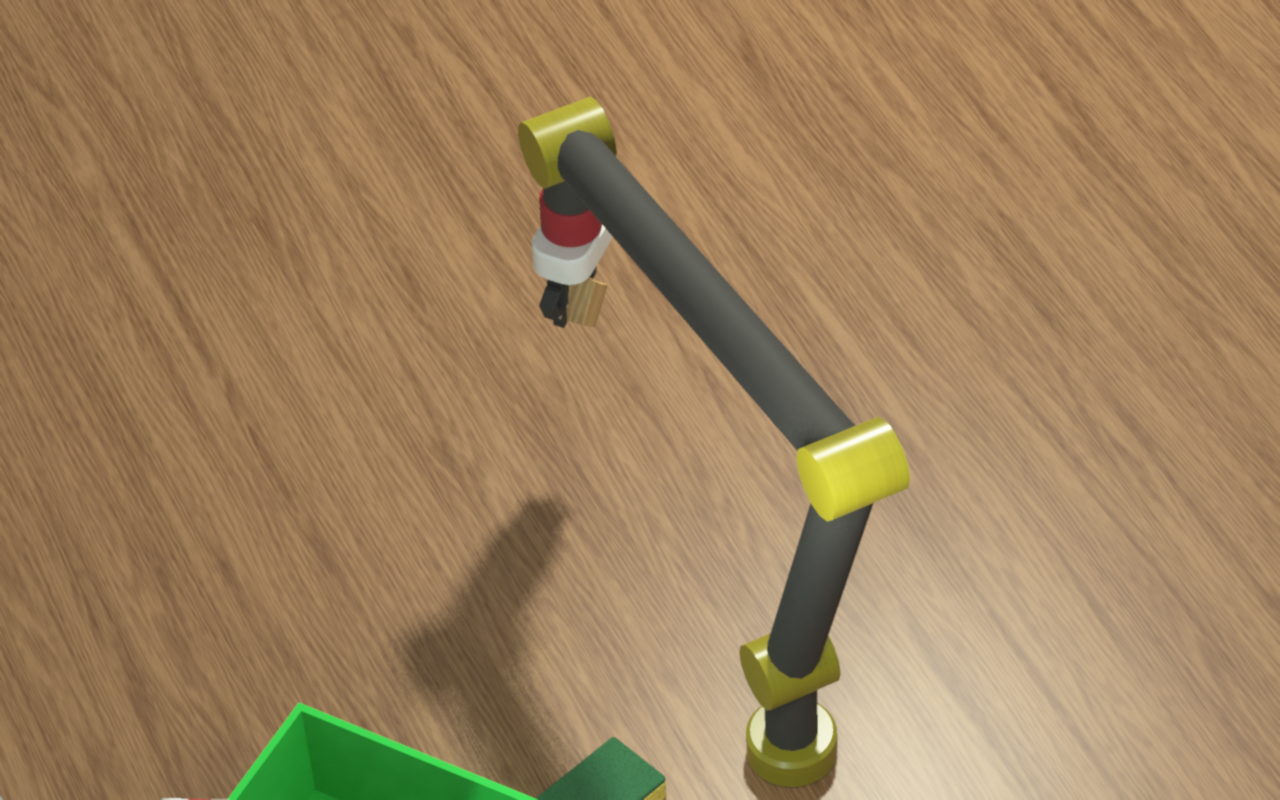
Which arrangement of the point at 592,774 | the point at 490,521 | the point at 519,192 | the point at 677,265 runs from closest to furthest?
the point at 677,265
the point at 592,774
the point at 490,521
the point at 519,192

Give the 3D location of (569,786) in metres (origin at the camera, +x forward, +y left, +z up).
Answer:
(3.421, 0.064, -0.349)

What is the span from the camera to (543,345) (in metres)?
3.838

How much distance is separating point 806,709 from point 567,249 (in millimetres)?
478

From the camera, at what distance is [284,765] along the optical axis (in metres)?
3.385

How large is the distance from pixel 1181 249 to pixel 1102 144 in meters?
0.174

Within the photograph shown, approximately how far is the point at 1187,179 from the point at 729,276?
0.497m

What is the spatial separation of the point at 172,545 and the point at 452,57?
73.7cm

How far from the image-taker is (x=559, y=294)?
138.01 inches

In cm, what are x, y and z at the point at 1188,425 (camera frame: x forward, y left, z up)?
(372.5, -54.0, -2.5)

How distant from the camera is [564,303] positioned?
138.93 inches

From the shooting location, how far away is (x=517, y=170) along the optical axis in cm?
401.4

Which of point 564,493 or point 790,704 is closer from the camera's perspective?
point 790,704

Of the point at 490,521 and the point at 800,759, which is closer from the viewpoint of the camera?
the point at 800,759

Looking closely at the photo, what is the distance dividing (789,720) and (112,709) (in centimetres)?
64.5

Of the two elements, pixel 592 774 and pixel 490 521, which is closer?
pixel 592 774

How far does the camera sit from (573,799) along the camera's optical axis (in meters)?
3.410

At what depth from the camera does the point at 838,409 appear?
10.034 ft

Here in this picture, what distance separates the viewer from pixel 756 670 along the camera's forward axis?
335.6 cm

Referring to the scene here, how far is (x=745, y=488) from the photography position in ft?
12.122

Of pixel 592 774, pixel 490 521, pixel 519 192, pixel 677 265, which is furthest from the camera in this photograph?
pixel 519 192

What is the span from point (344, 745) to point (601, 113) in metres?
0.612

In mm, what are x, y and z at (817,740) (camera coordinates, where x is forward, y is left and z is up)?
(3437, -161, -309)
